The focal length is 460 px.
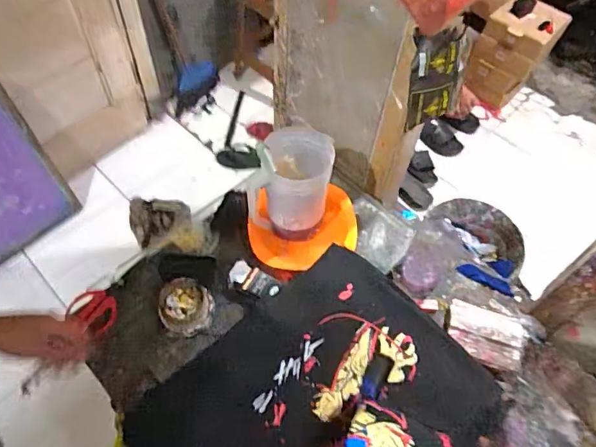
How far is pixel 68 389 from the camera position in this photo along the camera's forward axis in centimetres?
139.2

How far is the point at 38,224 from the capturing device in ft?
5.815

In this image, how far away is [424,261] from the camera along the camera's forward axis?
3.223 ft

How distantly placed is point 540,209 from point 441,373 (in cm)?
174.1

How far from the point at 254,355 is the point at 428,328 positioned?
1.043 feet

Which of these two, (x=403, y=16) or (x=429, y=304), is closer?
(x=403, y=16)

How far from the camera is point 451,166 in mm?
2186

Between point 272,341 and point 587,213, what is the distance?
2006mm

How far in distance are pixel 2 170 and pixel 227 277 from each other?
3.598 ft

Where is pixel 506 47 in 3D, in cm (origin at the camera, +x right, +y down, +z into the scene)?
(99.1, -83.8, 219.4)

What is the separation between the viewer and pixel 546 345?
34.72 inches

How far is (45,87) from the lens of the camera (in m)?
1.775

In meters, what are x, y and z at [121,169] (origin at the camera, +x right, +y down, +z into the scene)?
(-0.802, -0.243, 2.085)

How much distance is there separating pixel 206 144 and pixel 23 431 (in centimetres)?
136.3

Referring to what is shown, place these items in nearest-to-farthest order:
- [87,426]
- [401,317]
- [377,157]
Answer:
1. [401,317]
2. [377,157]
3. [87,426]

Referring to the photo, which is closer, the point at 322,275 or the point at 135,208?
the point at 322,275

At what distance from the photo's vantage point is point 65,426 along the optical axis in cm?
134.4

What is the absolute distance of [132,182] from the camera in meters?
2.054

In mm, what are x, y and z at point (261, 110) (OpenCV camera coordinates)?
(-193, -593, 2410)

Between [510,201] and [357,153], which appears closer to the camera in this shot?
[357,153]

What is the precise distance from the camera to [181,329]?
2.827 feet

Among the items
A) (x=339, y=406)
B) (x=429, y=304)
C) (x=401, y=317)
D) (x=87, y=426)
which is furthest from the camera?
(x=87, y=426)

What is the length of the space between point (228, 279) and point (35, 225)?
1230 millimetres
